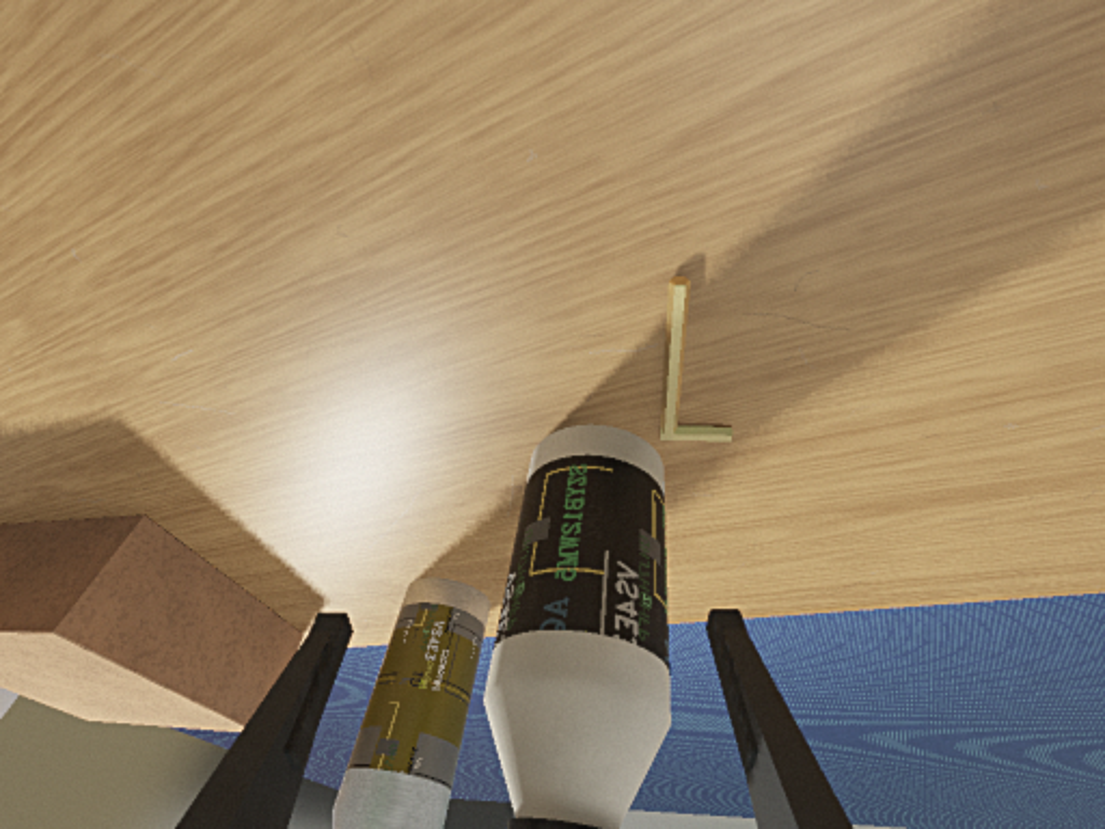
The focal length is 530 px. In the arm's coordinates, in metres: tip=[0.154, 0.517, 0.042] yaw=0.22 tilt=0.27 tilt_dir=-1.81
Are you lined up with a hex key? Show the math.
Hex key: pixel (674, 372)
Spot straight below the gripper: (562, 404)
Offset right in the picture ~ 0.037 m
Offset up in the picture ~ 0.023 m
Picture right, in the arm's axes = (cos(yaw), sin(yaw)) = (cos(0.22), sin(0.22)) = (0.976, 0.218)
Picture up, in the arm's axes = (-sin(yaw), cos(yaw)) = (-0.218, 0.976)
Move = offset right * picture right + offset up * picture up = 0.037 * (0.976, 0.218) + 0.023 * (-0.218, 0.976) = (0.031, 0.031) m
Goal = tip + move = (0.154, 0.517) + (0.031, 0.031) = (0.185, 0.548) m
Distance to move = sqrt(0.031**2 + 0.031**2) = 0.044 m
Lined up (within 0.02 m)? 0.044 >= 0.02, so no
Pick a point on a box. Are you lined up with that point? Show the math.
Box: pixel (132, 627)
Spot straight below the gripper: (562, 404)
Offset right in the picture ~ -0.224 m
Offset up in the picture ~ -0.139 m
Picture right, in the arm's axes = (cos(yaw), sin(yaw)) = (cos(0.22), sin(0.22)) = (0.976, 0.218)
Picture up, in the arm's axes = (-sin(yaw), cos(yaw)) = (-0.218, 0.976)
Move = offset right * picture right + offset up * picture up = -0.224 * (0.976, 0.218) + (-0.139) * (-0.218, 0.976) = (-0.188, -0.184) m
Goal = tip + move = (0.154, 0.517) + (-0.188, -0.184) = (-0.034, 0.333) m
Distance to move = sqrt((-0.188)**2 + (-0.184)**2) = 0.263 m
Lined up (within 0.02 m)? 0.263 >= 0.02, so no
